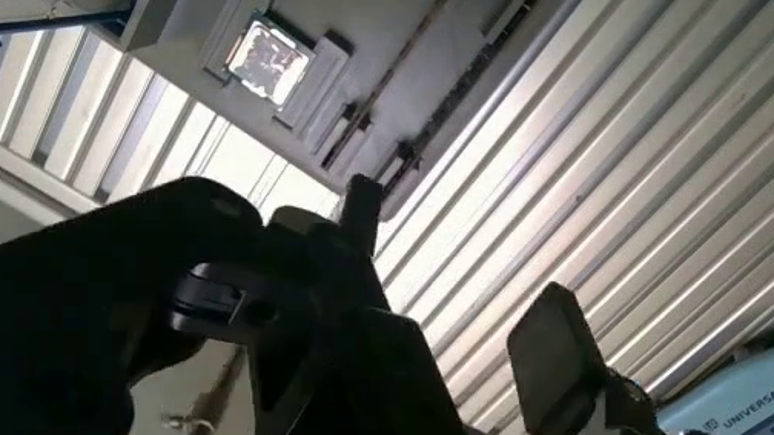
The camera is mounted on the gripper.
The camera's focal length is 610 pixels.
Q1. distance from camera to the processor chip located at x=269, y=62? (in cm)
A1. 31.4 centimetres

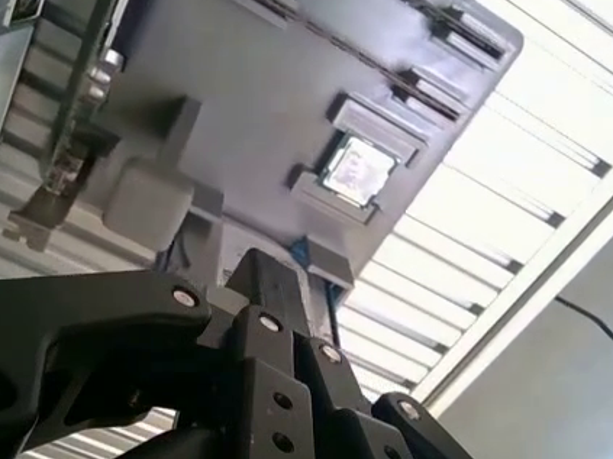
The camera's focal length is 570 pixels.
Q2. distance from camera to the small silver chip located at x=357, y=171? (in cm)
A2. 33.4 centimetres

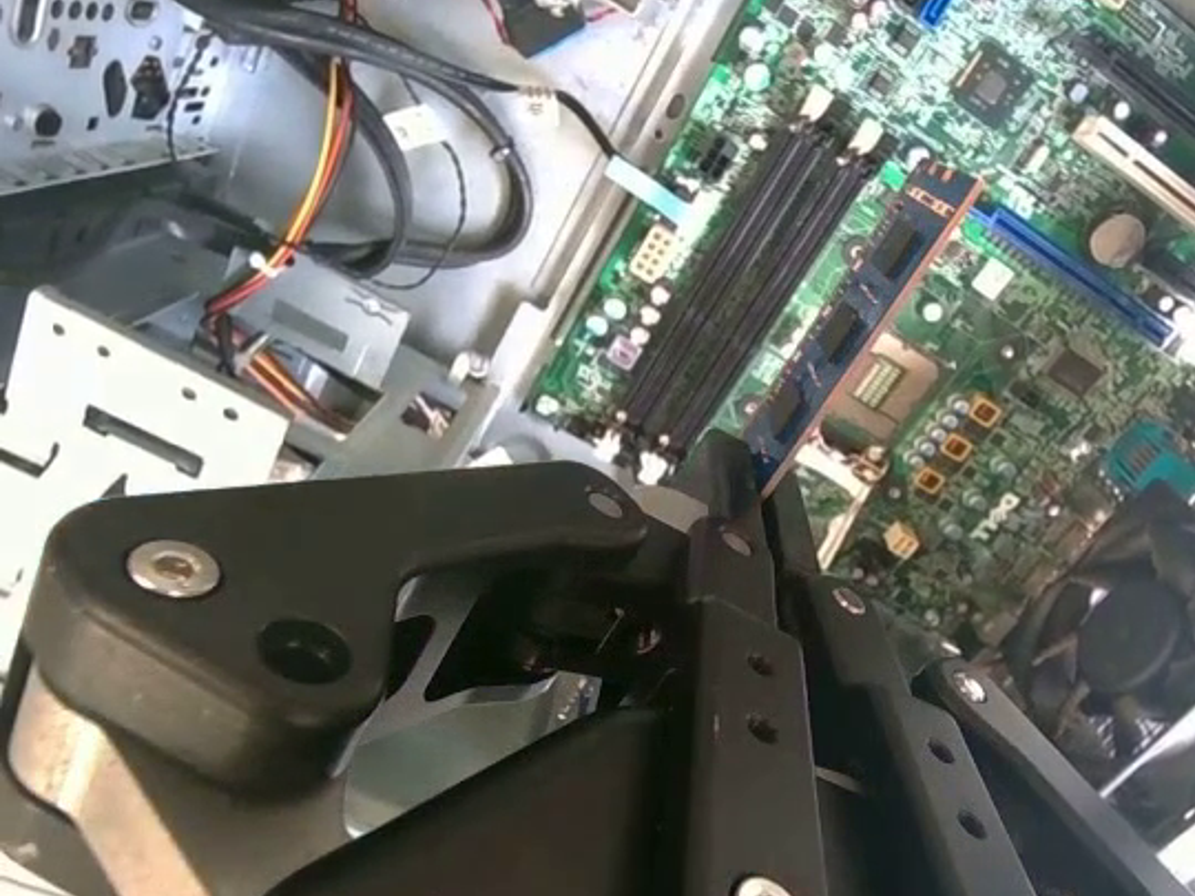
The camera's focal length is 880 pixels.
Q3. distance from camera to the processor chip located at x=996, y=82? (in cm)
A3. 30.7 centimetres

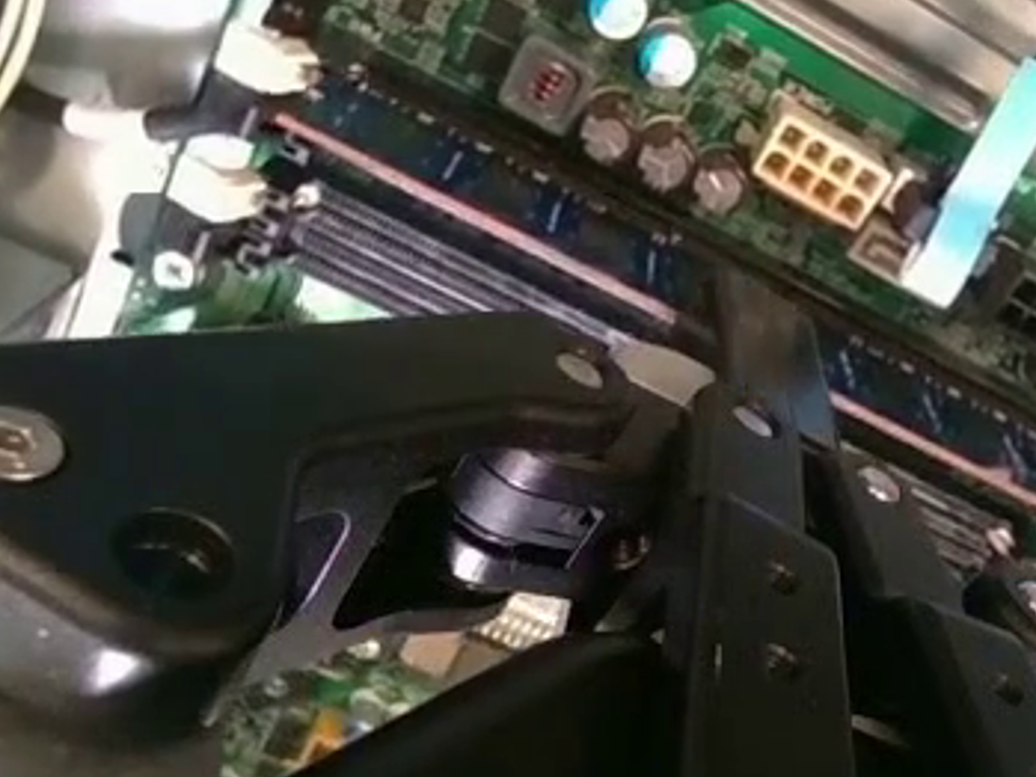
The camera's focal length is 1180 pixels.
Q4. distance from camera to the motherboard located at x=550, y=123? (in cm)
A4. 16.7 centimetres

